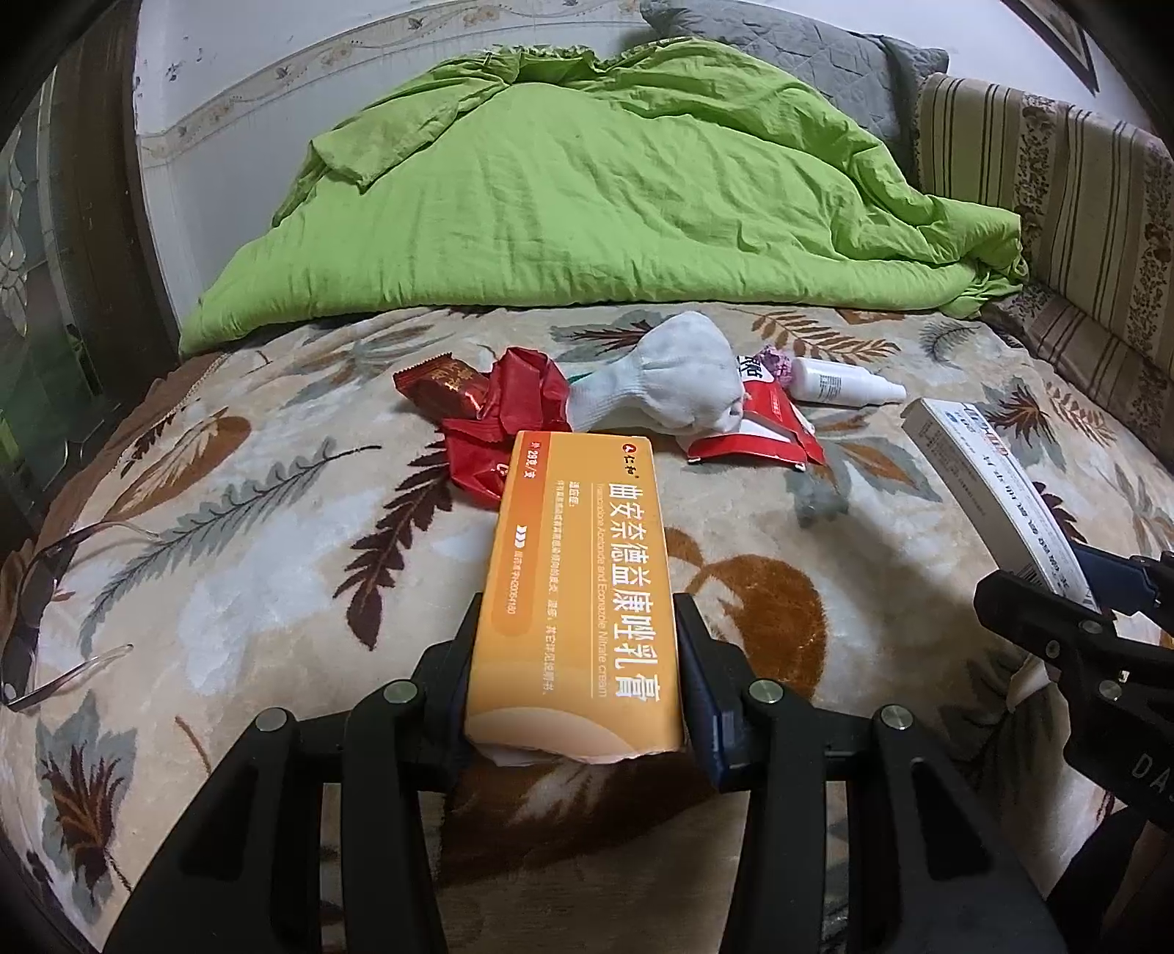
- A puck slides from the small white spray bottle seen at (837, 382) horizontally toward the right border of the image. Will it go over the image's central vertical line?
- No.
- After a horizontal flip (left swapped with right), which half of the image would the small white spray bottle seen at (837, 382) be in, right or left?
- Left.
